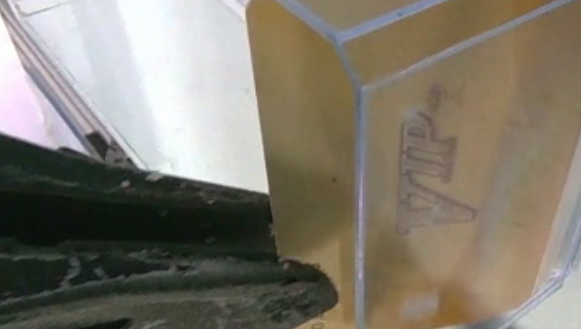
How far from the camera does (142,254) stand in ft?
0.357

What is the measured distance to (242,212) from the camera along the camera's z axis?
12.3 centimetres

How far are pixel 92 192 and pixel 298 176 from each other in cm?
3.0

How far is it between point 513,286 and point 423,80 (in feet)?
0.220

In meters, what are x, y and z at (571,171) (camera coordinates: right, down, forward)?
(0.055, 0.001, 0.136)

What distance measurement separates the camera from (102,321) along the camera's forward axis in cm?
10.8

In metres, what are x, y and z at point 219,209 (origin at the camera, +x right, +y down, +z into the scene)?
(-0.011, 0.008, 0.121)

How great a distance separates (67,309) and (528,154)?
0.081 metres

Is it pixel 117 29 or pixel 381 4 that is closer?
pixel 381 4

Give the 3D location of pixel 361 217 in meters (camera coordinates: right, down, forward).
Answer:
(0.012, 0.009, 0.120)

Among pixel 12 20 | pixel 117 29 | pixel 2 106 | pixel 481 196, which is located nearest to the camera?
pixel 481 196

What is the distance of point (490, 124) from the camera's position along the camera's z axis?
11.9 cm

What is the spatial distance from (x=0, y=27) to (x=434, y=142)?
0.714m

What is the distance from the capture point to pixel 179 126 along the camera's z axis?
0.396 meters

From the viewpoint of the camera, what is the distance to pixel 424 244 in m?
0.131

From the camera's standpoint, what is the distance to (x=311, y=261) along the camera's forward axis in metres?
0.124

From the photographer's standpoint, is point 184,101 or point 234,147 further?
point 184,101

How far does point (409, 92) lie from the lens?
0.354 feet

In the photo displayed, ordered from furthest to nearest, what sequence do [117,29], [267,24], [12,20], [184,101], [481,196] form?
[12,20]
[117,29]
[184,101]
[481,196]
[267,24]

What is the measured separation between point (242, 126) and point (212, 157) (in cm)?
6.2

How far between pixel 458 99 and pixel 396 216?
2.3 cm

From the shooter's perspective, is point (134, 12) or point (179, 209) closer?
point (179, 209)

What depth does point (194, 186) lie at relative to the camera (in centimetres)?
12.1
